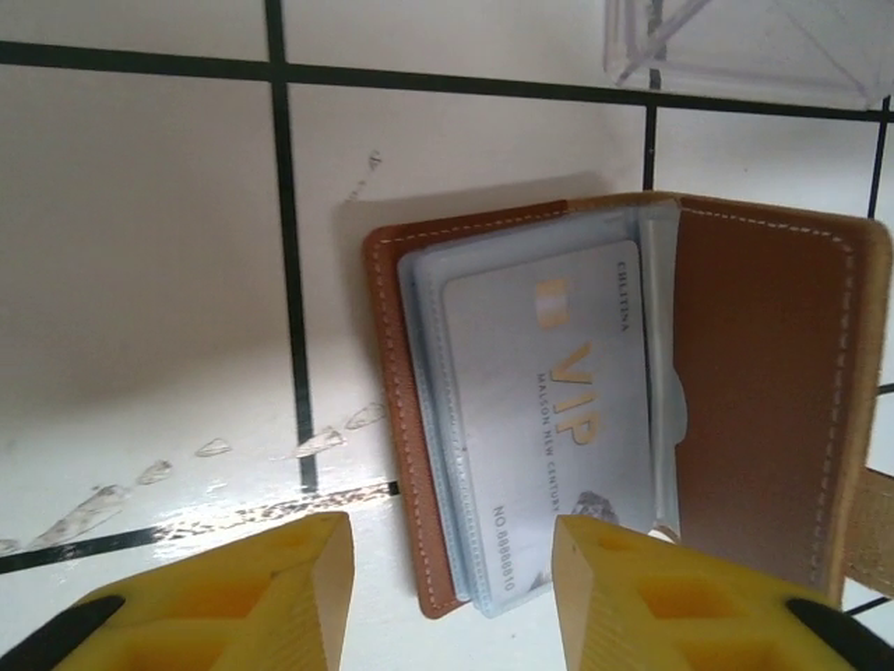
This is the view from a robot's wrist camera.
(1) Estimate how far from the lens the pale silver-white rectangular credit card at 552,406 is. Report lengths in meters.
Solution: about 0.143 m
(2) Side offset from my fingertips to the pale silver-white rectangular credit card at 552,406? Report lengths in meters.
Solution: 0.026 m right
